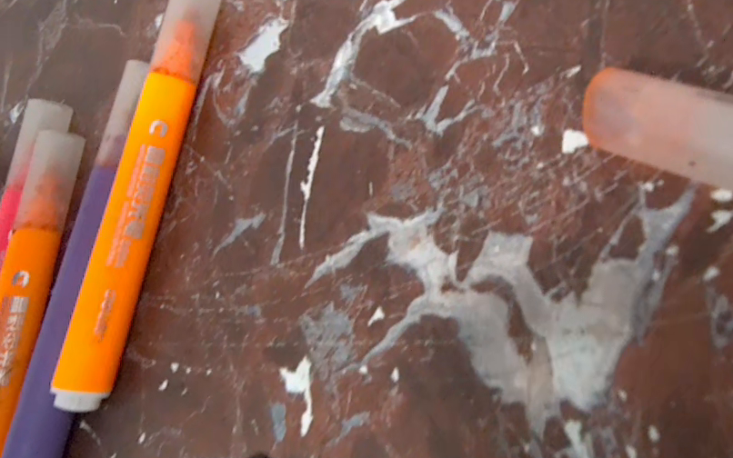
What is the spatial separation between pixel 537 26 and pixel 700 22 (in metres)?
0.038

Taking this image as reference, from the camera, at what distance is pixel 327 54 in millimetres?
183

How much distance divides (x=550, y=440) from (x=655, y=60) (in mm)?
73

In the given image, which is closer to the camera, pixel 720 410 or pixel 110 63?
pixel 720 410

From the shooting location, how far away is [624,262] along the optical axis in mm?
112

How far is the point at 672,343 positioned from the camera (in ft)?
0.342

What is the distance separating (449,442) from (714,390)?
2.16 inches

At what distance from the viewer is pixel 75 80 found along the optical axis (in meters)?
0.292

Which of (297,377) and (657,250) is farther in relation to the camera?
(297,377)

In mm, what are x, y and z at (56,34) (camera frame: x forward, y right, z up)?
(317, -141, 89)

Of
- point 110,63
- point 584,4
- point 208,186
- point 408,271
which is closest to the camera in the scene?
point 584,4

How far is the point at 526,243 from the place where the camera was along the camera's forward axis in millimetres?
128

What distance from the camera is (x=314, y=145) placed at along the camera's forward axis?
0.180m

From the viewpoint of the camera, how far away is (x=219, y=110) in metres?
0.214

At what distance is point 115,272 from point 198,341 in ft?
0.126

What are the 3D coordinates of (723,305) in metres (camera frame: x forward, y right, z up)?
(0.099, 0.062, -0.013)

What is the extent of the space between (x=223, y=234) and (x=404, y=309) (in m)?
0.074

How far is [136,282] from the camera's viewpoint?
0.715 ft

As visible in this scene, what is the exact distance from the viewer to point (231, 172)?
202mm

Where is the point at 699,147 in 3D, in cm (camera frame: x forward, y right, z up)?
(9.5, 5.7, 1.3)

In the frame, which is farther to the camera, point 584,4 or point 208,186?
point 208,186

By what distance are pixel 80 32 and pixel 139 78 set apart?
93 millimetres

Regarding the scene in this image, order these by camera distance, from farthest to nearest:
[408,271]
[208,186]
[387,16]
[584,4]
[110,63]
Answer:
[110,63]
[208,186]
[387,16]
[408,271]
[584,4]
